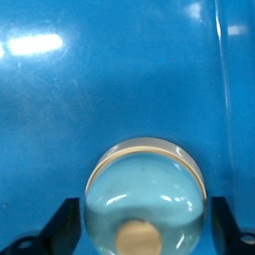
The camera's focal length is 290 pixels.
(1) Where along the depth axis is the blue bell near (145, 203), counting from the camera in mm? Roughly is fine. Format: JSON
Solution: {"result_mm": 129}
